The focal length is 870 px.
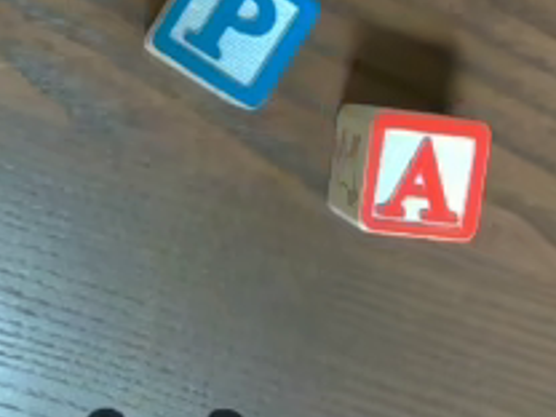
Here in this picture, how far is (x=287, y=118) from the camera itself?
236 millimetres

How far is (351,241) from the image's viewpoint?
245 millimetres

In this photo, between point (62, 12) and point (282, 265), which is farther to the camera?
point (282, 265)

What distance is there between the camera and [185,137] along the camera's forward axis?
23.1cm

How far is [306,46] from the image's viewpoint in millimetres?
233

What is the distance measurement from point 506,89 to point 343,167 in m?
0.05

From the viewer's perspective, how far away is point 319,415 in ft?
0.83

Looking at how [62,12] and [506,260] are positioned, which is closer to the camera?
[62,12]

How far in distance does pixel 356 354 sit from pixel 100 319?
0.238 ft

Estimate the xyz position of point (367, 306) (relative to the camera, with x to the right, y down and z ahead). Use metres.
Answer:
(0.024, 0.027, 0.249)

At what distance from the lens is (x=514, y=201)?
0.25 metres

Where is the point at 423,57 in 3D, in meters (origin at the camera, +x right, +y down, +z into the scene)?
(0.038, -0.041, 0.240)

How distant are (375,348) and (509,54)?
0.292 ft

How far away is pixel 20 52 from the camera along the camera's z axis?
8.57 inches

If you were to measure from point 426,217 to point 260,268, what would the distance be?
0.162 ft

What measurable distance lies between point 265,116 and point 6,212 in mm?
74

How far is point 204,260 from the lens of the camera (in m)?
0.24

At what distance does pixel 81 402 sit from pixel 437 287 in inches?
4.08

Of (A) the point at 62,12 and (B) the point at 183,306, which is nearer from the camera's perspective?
(A) the point at 62,12

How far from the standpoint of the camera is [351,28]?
0.770 feet

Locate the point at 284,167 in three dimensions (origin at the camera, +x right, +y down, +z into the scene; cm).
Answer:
(0.1, -1.1, 23.8)
